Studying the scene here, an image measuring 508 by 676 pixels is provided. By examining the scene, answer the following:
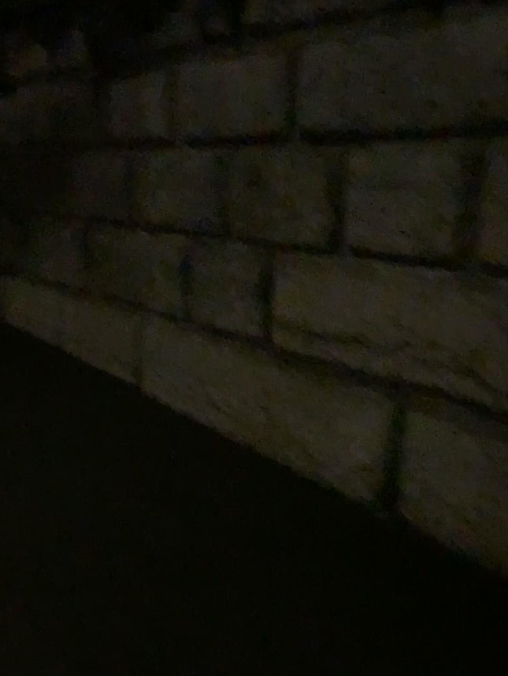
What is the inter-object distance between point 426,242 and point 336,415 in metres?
0.83

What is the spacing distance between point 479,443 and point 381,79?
4.44ft

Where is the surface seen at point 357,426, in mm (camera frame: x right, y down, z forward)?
(416, 356, 2986)

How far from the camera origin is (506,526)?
2483 millimetres

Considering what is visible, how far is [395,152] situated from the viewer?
2681 mm

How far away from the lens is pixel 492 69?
94.5 inches

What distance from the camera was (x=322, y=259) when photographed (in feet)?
9.97

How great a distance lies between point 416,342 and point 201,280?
1.35 meters

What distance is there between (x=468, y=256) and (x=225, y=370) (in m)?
1.41

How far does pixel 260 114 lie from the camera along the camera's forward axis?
3.23 metres

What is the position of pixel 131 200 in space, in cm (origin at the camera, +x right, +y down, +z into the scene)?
(-67, -76, 405)

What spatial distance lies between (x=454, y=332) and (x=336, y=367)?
0.57 meters

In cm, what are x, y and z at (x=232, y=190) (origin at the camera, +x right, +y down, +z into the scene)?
(-10, -69, 346)

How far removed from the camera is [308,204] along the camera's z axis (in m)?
3.06

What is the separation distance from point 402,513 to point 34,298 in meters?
3.06

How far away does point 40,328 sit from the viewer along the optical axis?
490cm

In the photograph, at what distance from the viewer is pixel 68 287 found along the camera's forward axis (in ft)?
15.0

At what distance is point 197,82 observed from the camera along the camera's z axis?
11.6 ft
